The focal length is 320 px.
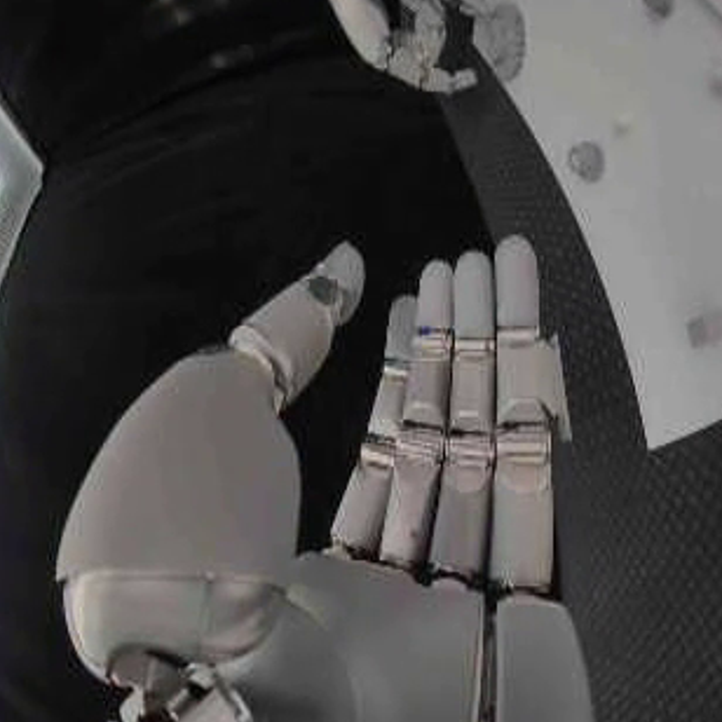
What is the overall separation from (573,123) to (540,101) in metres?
0.05

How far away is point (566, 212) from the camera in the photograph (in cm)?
23.1

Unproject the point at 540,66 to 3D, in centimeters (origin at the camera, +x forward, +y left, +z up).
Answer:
(21.2, -16.1, 20.0)

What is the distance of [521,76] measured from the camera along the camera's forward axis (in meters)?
0.24

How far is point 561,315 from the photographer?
0.26 metres

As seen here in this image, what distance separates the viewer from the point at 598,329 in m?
0.21

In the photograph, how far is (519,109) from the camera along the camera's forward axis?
0.872 ft

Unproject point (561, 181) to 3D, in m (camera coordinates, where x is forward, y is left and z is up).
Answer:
(0.229, -0.171, 0.119)

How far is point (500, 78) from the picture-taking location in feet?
0.92

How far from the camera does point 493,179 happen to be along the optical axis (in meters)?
0.36

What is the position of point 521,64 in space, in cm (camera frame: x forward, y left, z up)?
(23.6, -15.8, 22.0)

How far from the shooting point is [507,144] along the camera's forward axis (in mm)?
307

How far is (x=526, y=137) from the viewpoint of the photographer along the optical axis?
10.53 inches

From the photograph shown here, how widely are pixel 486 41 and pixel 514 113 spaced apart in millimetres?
85
